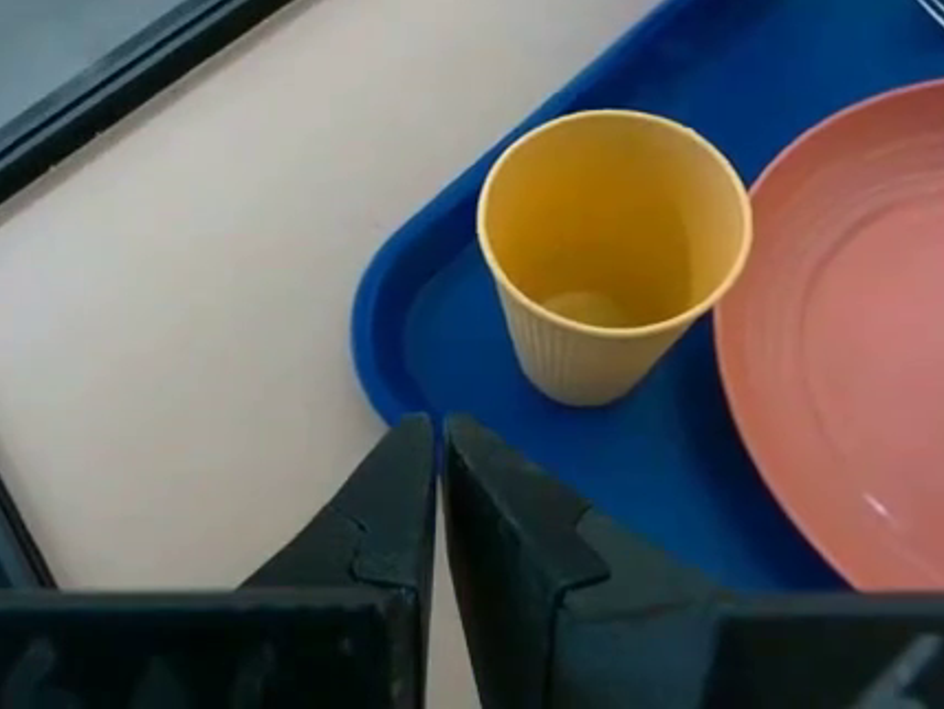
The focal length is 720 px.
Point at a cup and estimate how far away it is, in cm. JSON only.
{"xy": [610, 247], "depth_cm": 31.4}
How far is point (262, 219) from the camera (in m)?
0.425
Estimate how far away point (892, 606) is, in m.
0.035
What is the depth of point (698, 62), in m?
0.418
